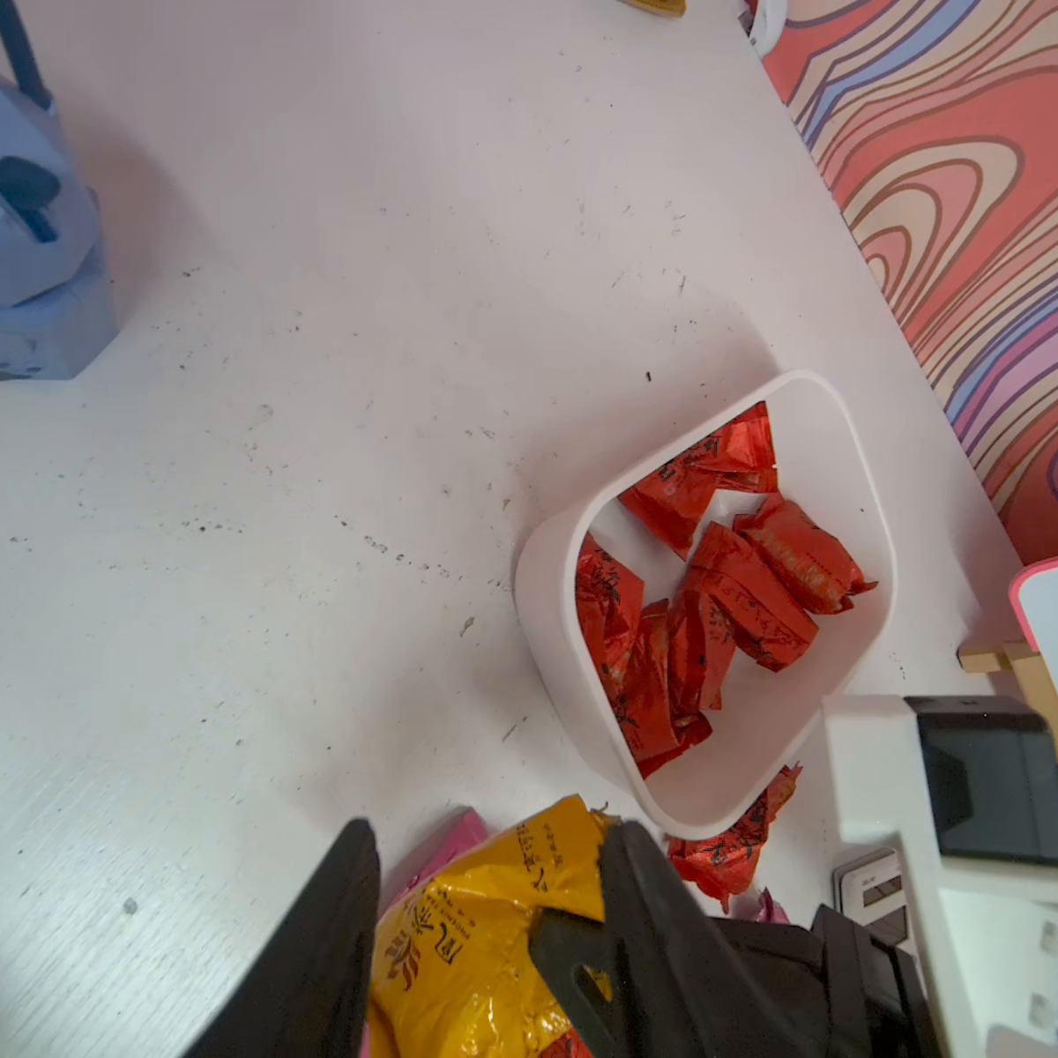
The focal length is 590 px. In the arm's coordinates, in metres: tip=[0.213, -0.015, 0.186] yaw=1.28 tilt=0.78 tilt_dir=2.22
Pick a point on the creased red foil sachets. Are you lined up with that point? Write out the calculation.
Creased red foil sachets: pixel (740, 597)
Going straight down, the gripper lands at: (274, 701)
Gap right in the image ≈ 0.251 m
Gap up in the image ≈ 0.041 m
Image right, in the arm's axes = (cos(yaw), sin(yaw)) = (cos(1.28), sin(1.28)) = (0.287, 0.958)
Image up, in the arm's axes = (-sin(yaw), cos(yaw)) = (-0.958, 0.287)
Move = gap right × image right + gap up × image up = 0.251 × (0.287, 0.958) + 0.041 × (-0.958, 0.287) = (0.033, 0.252) m
New position = tip + move = (0.213, -0.015) + (0.033, 0.252) = (0.246, 0.237) m
Distance to move = √(0.033² + 0.252²) = 0.254 m
Lined up (within 0.02 m)? 0.254 ≥ 0.02, so no
